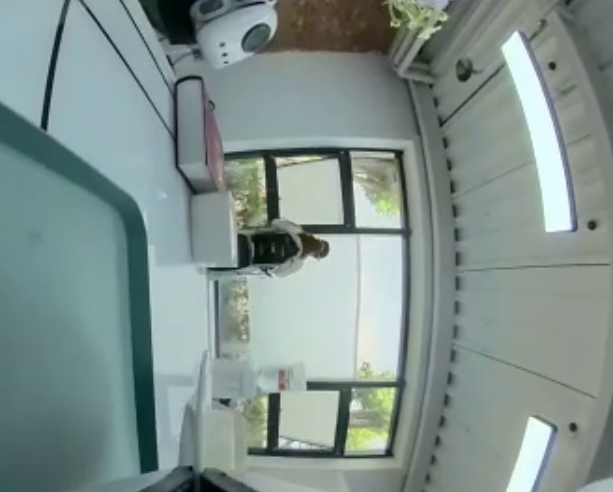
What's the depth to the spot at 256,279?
3.12 metres.
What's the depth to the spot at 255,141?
3.07 metres.
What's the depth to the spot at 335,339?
3.15 metres.
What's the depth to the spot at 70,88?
0.14 metres.
